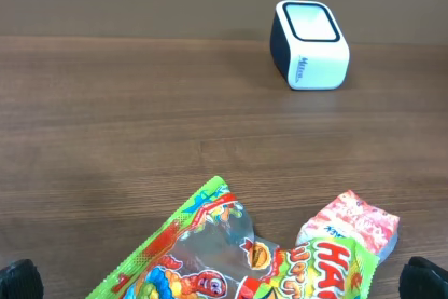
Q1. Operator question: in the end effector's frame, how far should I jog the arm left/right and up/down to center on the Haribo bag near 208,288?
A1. Shift 0.3 in to the left and 3.4 in down.

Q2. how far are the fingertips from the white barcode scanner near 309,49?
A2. Estimated at 16.8 in.

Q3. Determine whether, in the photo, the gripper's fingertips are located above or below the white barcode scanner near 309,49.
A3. The gripper's fingertips appear below the white barcode scanner near 309,49 in the photo.

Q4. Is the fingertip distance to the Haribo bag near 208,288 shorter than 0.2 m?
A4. yep

